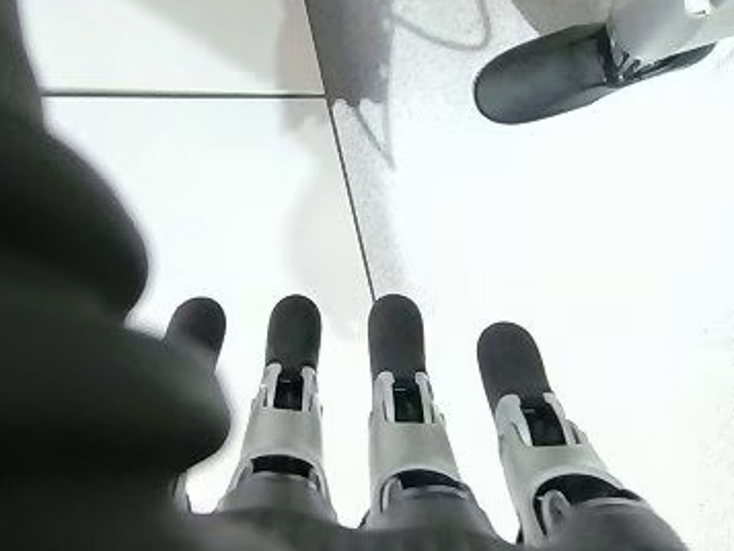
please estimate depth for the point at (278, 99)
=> 44.0 centimeters.
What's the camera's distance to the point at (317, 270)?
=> 46.8 centimeters.
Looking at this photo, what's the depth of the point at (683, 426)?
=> 62.1 centimeters.
